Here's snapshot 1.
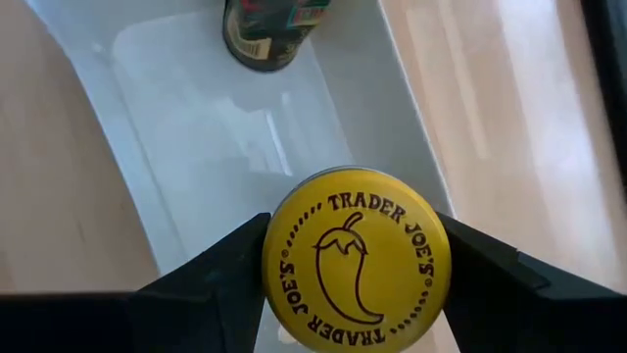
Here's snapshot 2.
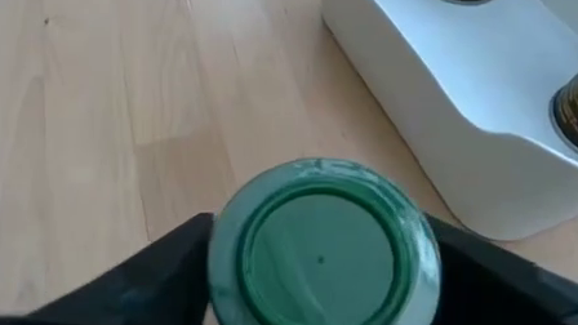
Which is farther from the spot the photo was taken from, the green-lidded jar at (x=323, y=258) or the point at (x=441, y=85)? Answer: the point at (x=441, y=85)
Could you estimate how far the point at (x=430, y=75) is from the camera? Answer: ~0.163m
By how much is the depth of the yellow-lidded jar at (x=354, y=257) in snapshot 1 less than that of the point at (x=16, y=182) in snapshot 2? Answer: 0.135m
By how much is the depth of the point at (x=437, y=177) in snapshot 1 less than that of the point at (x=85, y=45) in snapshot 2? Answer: 0.101m
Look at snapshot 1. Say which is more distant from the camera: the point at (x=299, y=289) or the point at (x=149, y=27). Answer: the point at (x=149, y=27)
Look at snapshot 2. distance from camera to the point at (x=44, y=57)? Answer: ~0.251m
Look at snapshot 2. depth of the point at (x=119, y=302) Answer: ~0.061m
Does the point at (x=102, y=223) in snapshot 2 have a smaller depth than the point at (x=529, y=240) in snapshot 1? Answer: yes
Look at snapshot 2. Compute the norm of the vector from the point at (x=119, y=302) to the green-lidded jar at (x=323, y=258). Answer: ~0.036m
